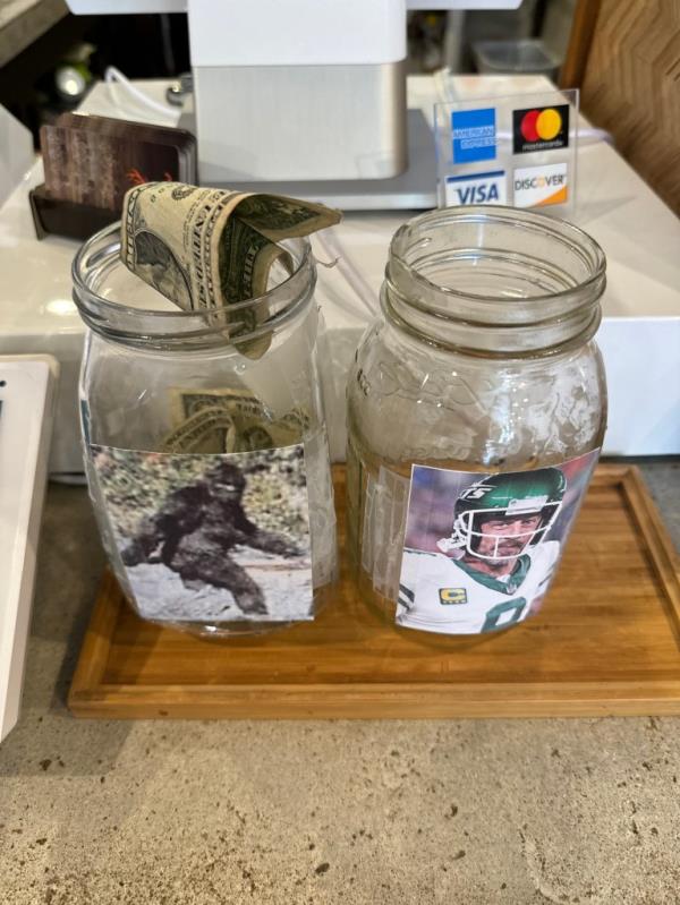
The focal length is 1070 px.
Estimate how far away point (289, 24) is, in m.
0.497
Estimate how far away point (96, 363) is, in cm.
41.4
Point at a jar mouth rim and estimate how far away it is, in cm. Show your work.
Position in the image: (169, 313)
Edges: (71, 276), (294, 279)
Size in the image = sqrt((294 - 71)^2 + (279 - 276)^2) = 223 px
Actual size: about 8.0 cm
Depth = focal length * actual size / size in the image = 1070 * 8.0 / 223 = 38.4 cm
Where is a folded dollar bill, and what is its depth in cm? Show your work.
Position in the image: (213, 246)
Edges: (122, 235), (338, 221)
Size in the image = sqrt((338 - 122)^2 + (235 - 221)^2) = 216 px
Actual size: about 7.4 cm
Depth = focal length * actual size / size in the image = 1070 * 7.4 / 216 = 36.7 cm
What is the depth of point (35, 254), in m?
0.538
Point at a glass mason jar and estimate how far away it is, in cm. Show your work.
Position in the image: (474, 417)
Edges: (440, 631), (508, 210)
Size in the image = sqrt((508 - 440)^2 + (631 - 210)^2) = 426 px
Actual size: about 16.6 cm
Depth = focal length * actual size / size in the image = 1070 * 16.6 / 426 = 41.7 cm
